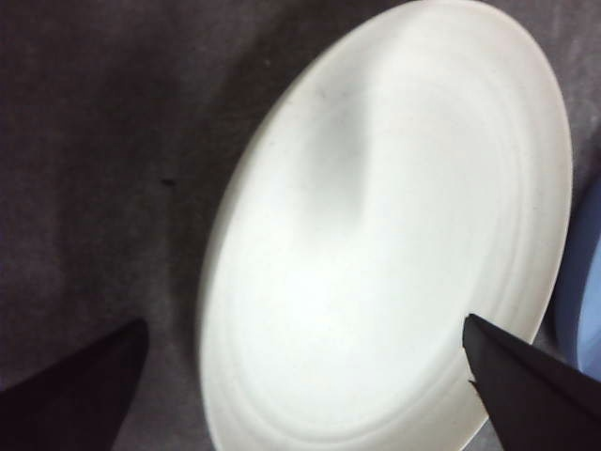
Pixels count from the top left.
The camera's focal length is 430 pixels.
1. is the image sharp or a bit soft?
It's a bit soft and blurry overall.
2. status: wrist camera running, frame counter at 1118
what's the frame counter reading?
1118
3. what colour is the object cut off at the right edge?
The object at the right edge is blue.
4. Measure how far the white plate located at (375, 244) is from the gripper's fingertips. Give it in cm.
6.6 centimetres.
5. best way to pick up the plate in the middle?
Grip it gently by the rim.
